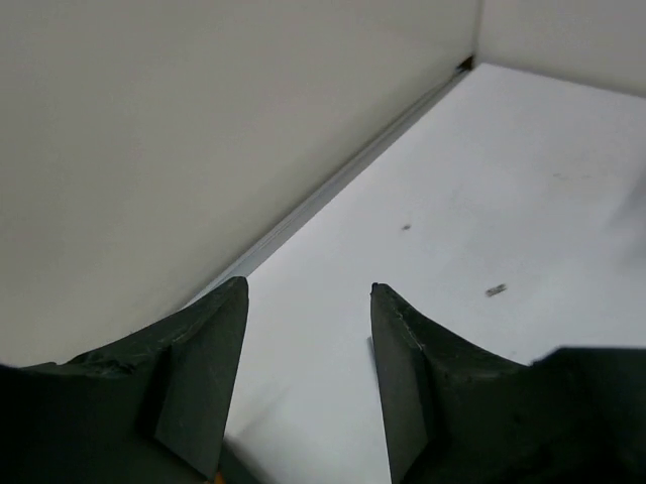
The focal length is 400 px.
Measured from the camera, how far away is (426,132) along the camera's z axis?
2.587 feet

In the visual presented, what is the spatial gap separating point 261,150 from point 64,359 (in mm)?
396

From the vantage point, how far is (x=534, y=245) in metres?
0.582

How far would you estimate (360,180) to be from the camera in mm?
726

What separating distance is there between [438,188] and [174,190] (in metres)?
0.430

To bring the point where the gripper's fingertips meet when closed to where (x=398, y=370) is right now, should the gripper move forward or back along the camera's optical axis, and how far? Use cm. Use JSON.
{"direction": "back", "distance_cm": 6.1}

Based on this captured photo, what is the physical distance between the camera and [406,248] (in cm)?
61.3

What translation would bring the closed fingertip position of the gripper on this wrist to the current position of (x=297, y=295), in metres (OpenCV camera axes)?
(-0.032, 0.058, 0.438)

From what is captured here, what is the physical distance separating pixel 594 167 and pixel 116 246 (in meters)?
0.748

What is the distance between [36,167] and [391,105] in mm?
624

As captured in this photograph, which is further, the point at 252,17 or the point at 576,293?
the point at 576,293

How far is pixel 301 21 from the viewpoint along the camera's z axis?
541 millimetres

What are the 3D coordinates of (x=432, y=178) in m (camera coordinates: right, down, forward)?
(0.194, -0.118, 0.702)

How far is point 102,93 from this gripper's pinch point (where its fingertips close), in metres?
0.377

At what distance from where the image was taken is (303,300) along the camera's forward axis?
1.903 ft

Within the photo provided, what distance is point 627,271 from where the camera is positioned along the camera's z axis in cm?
53.2

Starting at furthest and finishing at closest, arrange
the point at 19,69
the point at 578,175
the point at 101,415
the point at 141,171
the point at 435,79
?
the point at 435,79 → the point at 578,175 → the point at 141,171 → the point at 19,69 → the point at 101,415

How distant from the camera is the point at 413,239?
2.042 feet

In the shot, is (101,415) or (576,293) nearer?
(101,415)

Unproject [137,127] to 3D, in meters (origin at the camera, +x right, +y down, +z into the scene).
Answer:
(-0.209, -0.134, 0.445)

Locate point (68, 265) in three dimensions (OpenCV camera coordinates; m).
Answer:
(-0.301, 0.024, 0.464)

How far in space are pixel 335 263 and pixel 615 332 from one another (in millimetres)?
374

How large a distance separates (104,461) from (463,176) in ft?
2.324

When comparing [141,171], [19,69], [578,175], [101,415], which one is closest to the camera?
[101,415]

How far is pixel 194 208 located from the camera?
1.838ft

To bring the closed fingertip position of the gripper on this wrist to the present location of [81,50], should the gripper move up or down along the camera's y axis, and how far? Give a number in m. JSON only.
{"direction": "up", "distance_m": 0.201}
